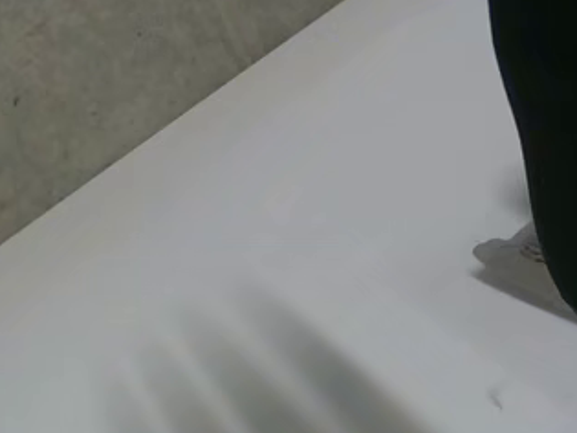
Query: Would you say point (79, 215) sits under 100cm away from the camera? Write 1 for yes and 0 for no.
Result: 1
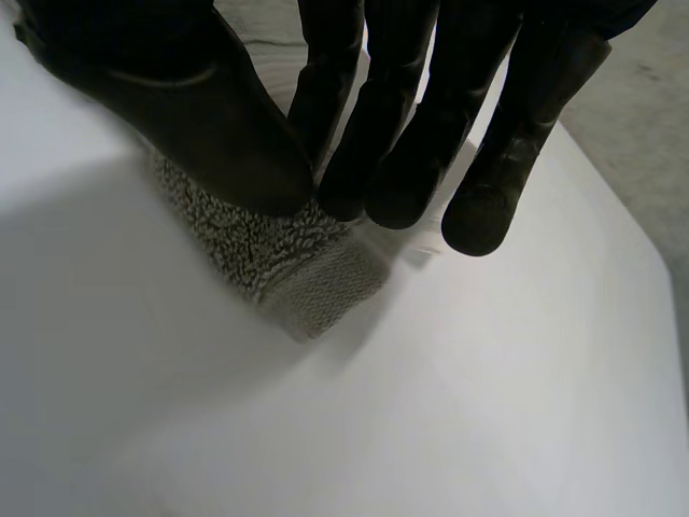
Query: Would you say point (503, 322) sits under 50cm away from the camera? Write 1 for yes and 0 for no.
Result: 1
